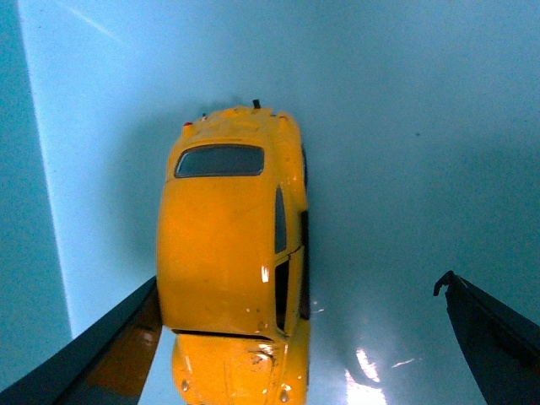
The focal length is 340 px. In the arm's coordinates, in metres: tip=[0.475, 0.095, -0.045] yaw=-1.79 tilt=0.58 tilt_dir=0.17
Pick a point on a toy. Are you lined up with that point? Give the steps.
Toy: pixel (231, 253)
Spot straight below the gripper: (299, 278)
Gap right in the picture ≈ -0.013 m
Gap up in the picture ≈ 0.009 m
Picture right, in the arm's axes = (cos(yaw), sin(yaw)) = (cos(-1.79), sin(-1.79)) = (-0.217, -0.976)
Picture up, in the arm's axes = (-sin(yaw), cos(yaw)) = (0.976, -0.217)
Move = gap right * picture right + gap up * picture up = -0.013 * (-0.217, -0.976) + 0.009 * (0.976, -0.217) = (0.012, 0.011) m
Goal = tip + move = (0.475, 0.095) + (0.012, 0.011) = (0.487, 0.106) m
Distance to move = sqrt(0.012^2 + 0.011^2) = 0.016 m
Lined up (within 0.02 m)? 0.016 < 0.02, so yes
